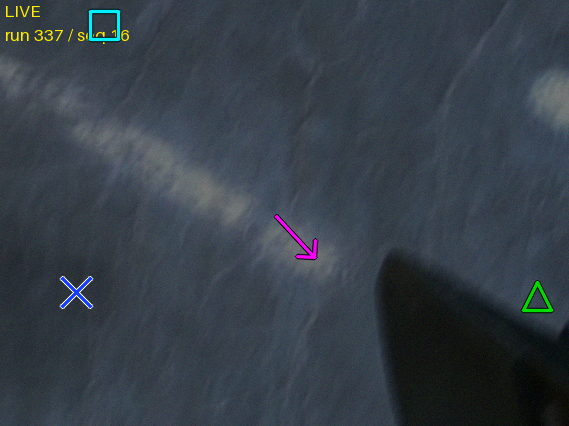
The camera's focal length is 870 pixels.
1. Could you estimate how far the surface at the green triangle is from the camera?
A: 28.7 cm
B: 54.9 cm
A: 28.7 cm
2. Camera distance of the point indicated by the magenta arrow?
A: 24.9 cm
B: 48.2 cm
A: 24.9 cm
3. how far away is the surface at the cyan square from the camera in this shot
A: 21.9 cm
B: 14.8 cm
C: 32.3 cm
A: 21.9 cm
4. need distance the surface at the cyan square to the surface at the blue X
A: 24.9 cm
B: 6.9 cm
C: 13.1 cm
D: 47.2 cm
B: 6.9 cm
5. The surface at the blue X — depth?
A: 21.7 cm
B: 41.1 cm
A: 21.7 cm
